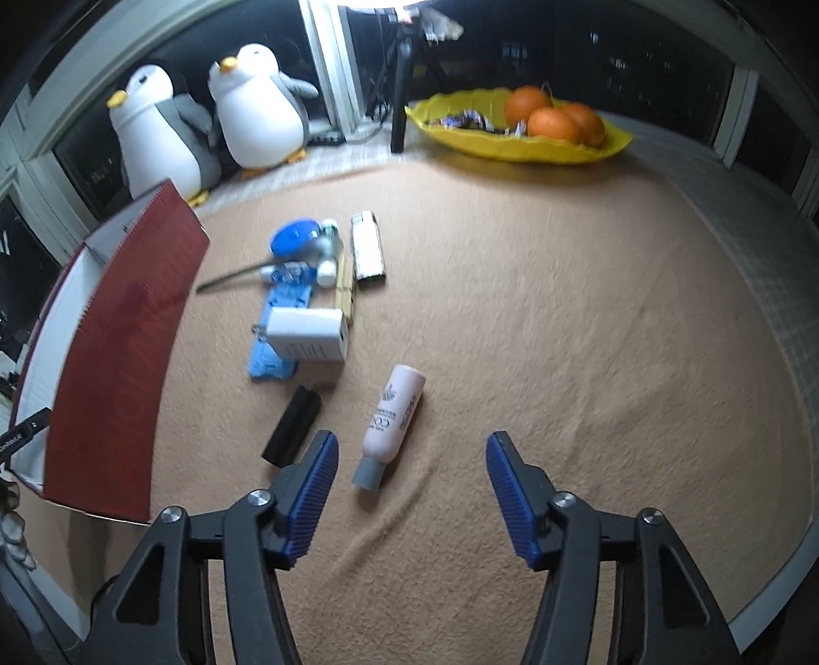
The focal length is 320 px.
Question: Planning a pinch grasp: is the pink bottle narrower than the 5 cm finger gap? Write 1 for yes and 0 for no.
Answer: 1

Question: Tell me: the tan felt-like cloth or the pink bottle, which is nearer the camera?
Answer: The closer one is the pink bottle.

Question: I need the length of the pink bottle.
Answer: I'd put the pink bottle at 7 cm.

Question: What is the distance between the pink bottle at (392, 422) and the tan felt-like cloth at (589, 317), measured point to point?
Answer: Roughly 16 cm in a straight line.

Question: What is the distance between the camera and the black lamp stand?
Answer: The black lamp stand sits about 32 cm away.

